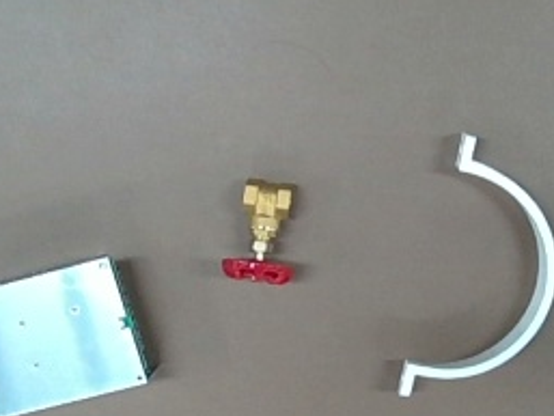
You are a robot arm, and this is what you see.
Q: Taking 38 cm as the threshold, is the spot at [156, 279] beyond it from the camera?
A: Yes.
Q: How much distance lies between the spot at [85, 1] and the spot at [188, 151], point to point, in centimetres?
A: 13.1 cm.
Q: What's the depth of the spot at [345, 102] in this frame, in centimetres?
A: 61.5 cm.
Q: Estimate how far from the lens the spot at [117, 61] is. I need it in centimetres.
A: 62.4 cm.
